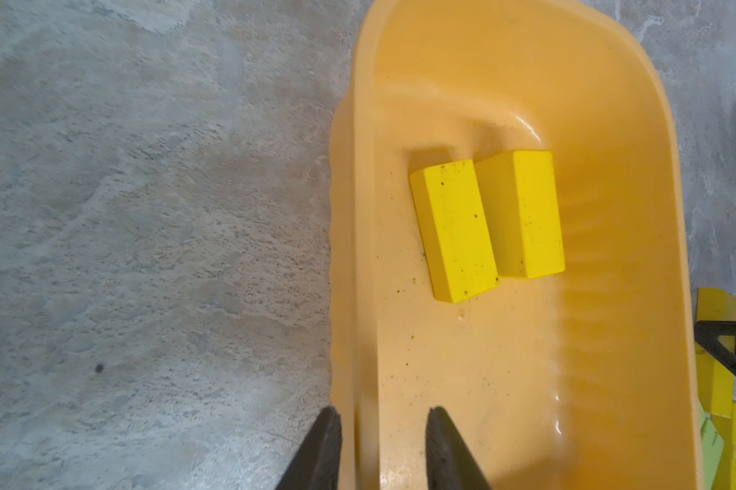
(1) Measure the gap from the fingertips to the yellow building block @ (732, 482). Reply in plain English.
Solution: Around 0.312 m, I'd say.
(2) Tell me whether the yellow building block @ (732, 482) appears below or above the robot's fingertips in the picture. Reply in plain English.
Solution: The yellow building block @ (732, 482) appears below the robot's fingertips in the picture.
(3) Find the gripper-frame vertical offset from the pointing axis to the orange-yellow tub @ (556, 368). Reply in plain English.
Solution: The gripper should go 0.074 m down.
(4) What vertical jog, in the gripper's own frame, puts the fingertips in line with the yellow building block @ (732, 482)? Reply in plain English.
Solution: Move the gripper 0.176 m down.
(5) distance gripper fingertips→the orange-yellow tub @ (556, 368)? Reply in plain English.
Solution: The orange-yellow tub is 0.148 m away.
